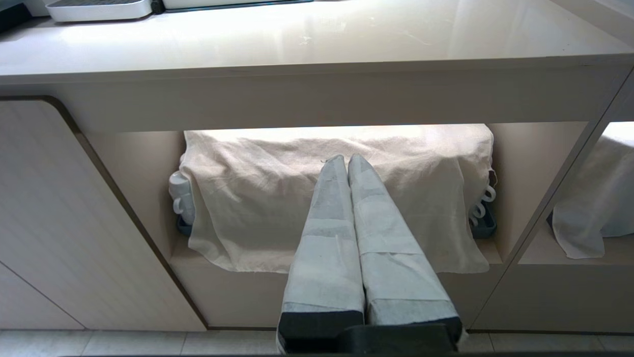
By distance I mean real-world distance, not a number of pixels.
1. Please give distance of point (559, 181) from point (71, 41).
Estimated: 88.3 cm.
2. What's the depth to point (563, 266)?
The camera is 75.8 cm from point (563, 266).
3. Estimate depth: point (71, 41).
Maybe 56.7 cm.
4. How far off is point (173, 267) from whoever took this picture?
It's 84.5 cm away.
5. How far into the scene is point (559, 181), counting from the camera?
Close to 58.0 cm.
